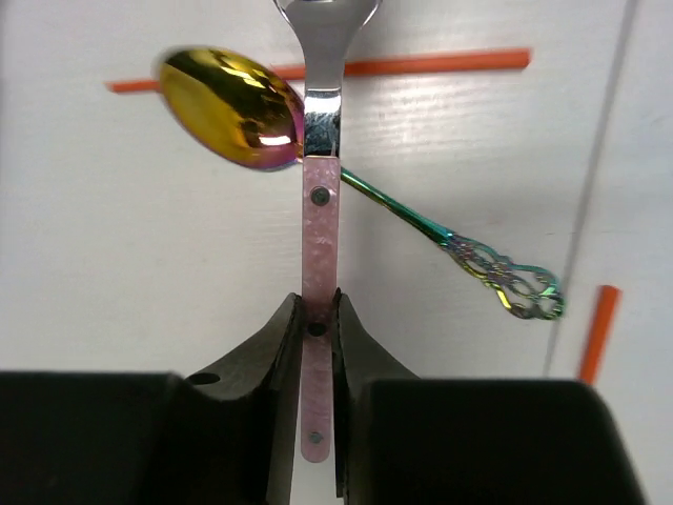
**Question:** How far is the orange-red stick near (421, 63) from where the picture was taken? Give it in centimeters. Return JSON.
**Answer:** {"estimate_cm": 17.6}

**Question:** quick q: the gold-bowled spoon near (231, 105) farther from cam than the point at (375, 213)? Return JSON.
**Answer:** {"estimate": false}

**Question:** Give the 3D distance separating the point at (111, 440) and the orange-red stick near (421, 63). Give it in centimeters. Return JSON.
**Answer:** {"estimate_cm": 18.3}

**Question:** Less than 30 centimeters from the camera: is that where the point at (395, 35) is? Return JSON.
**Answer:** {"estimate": true}

